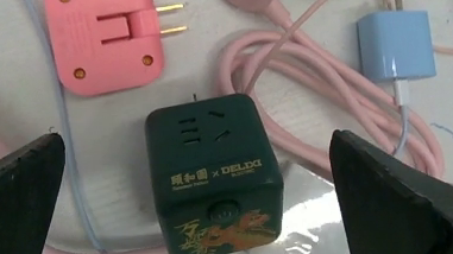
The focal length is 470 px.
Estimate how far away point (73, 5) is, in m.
0.234
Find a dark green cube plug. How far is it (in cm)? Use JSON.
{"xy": [214, 169], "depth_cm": 19.8}
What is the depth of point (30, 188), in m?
0.120
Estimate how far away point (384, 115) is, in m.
0.303
